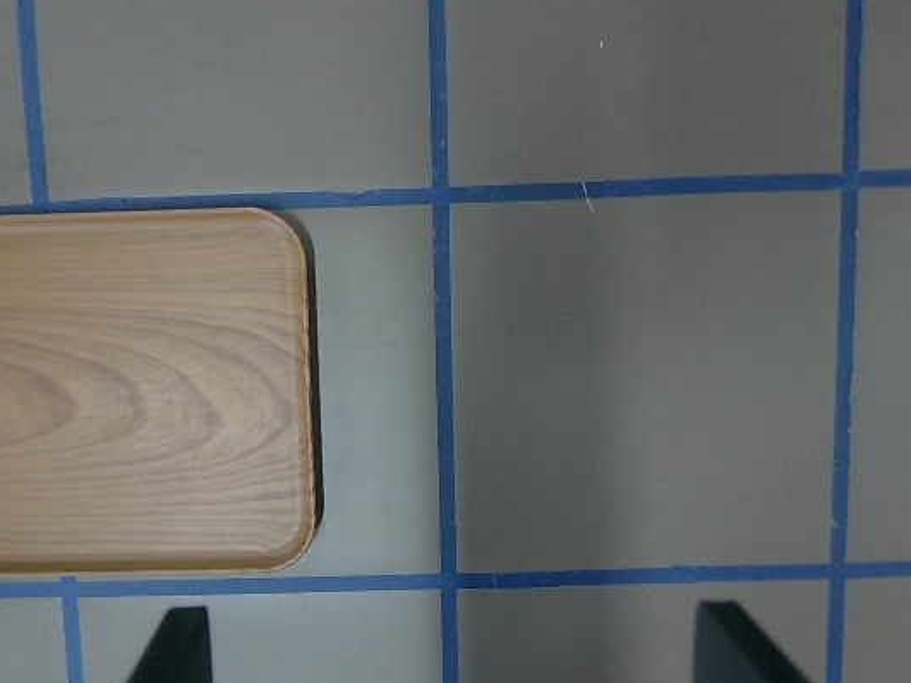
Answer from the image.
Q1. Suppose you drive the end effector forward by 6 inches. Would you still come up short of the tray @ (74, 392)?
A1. Yes

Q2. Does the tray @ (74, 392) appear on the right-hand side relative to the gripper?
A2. No

